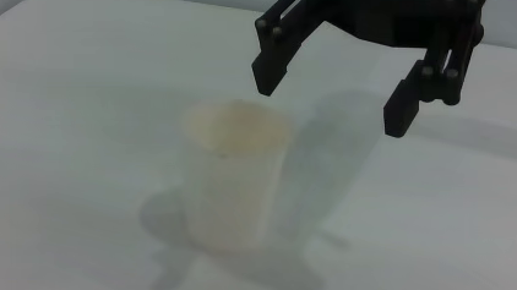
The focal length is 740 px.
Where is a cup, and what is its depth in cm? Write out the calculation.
Position in the image: (234, 176)
Opposite edges: (238, 100), (238, 251)
Apparent span = 251 - 100 = 151 px
True span ~ 9.9 cm
Distance = focal length * true span / apparent span = 740 * 9.9 / 151 = 48.5 cm
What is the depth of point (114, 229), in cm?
49.5
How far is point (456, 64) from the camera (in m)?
0.376
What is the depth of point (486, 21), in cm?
85.7
